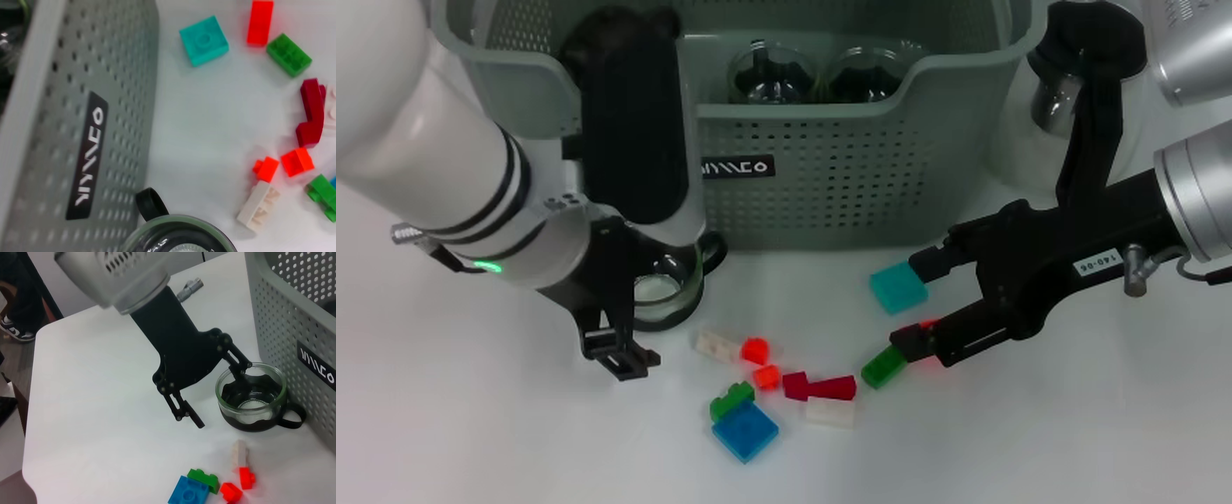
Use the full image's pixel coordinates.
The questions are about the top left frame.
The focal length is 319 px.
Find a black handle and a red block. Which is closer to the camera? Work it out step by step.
Black handle: pixel (148, 204), depth: about 20.1 cm
Red block: pixel (260, 22), depth: about 24.8 cm
Compare the depths: 20.1 < 24.8
Closer: black handle
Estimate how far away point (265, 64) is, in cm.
25.0
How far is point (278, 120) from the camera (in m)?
0.235
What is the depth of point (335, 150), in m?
0.221
